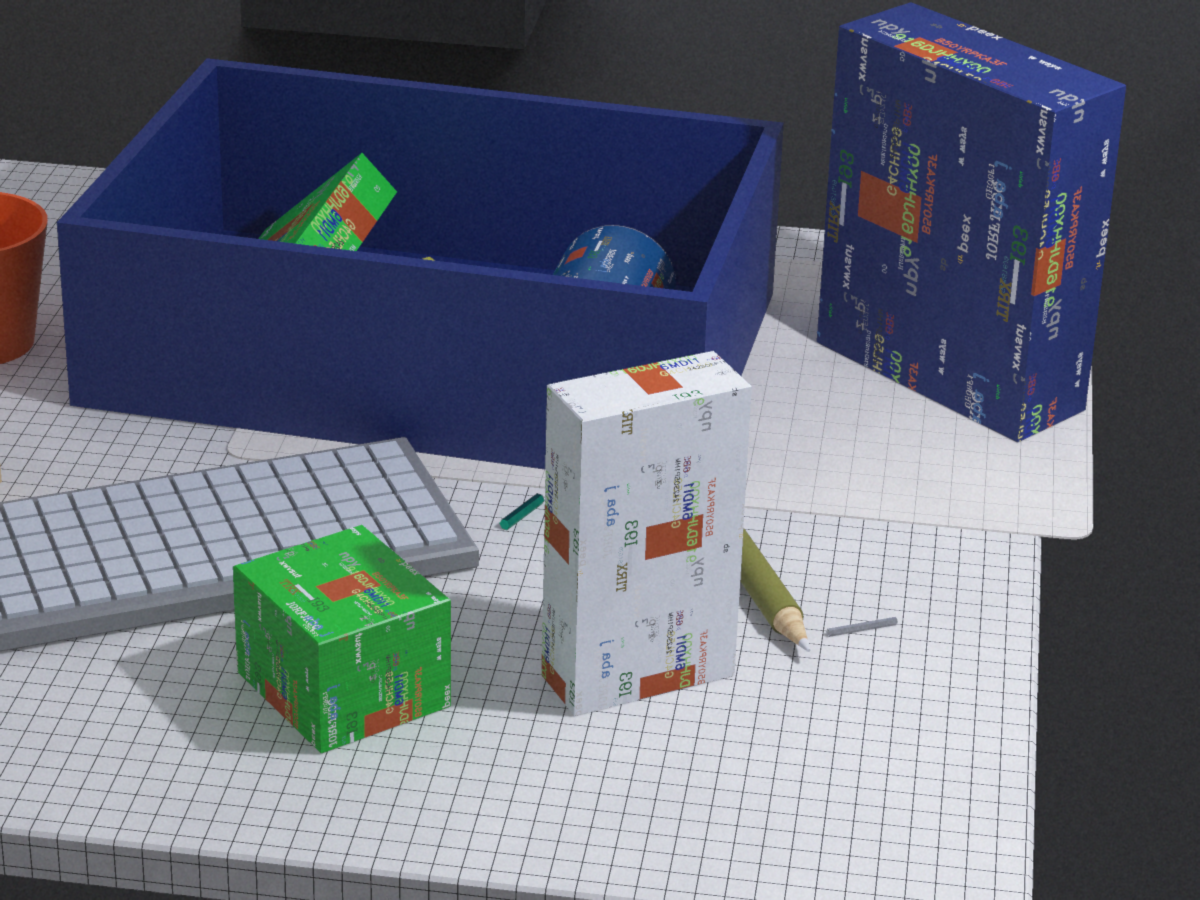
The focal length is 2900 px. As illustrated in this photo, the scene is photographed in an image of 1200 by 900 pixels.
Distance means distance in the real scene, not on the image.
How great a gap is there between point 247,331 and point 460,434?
13.6 centimetres

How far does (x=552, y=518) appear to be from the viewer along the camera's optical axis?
1.44 meters

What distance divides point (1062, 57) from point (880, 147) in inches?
105.34

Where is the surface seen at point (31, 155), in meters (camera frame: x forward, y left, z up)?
(3.907, 0.765, 0.396)

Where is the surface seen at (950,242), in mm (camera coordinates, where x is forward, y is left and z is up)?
(1704, -206, 122)

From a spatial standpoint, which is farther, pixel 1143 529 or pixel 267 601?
pixel 1143 529

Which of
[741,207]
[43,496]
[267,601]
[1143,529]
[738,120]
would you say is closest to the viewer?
[267,601]

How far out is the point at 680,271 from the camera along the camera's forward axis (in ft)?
6.15

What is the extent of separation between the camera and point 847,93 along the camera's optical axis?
172.9 centimetres

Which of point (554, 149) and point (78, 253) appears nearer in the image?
point (78, 253)

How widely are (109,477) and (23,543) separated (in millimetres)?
109

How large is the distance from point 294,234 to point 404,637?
40.8 cm

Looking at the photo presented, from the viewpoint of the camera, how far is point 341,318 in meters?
1.66

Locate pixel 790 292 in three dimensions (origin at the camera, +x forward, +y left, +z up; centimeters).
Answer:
(188.2, -12.4, 10.2)

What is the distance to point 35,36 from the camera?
14.039ft

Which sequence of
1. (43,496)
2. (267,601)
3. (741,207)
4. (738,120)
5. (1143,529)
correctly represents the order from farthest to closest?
(1143,529), (738,120), (741,207), (43,496), (267,601)

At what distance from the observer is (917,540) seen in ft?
5.31

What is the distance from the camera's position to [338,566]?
1.46m

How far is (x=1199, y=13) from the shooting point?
449.0 centimetres

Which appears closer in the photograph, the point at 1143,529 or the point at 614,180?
the point at 614,180

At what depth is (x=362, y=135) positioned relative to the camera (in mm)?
1878

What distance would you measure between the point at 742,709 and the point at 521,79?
9.191 ft

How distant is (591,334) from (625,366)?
0.03 metres
